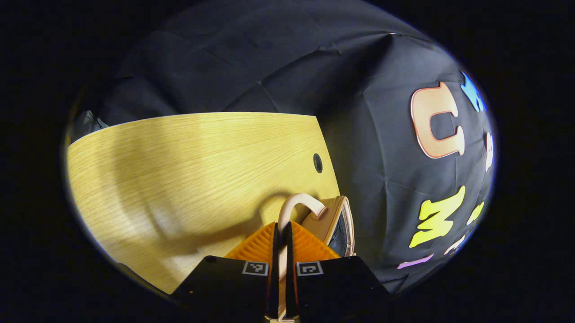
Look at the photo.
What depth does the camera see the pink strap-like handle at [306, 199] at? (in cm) The pink strap-like handle at [306, 199] sits about 17.4 centimetres away.
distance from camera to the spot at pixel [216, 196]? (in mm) Around 120 millimetres.
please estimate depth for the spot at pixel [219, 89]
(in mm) 465 millimetres from the camera.
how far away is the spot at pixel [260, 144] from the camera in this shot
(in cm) I'd say 19.2 centimetres.
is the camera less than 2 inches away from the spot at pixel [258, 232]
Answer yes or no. no
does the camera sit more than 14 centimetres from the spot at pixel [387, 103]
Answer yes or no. yes
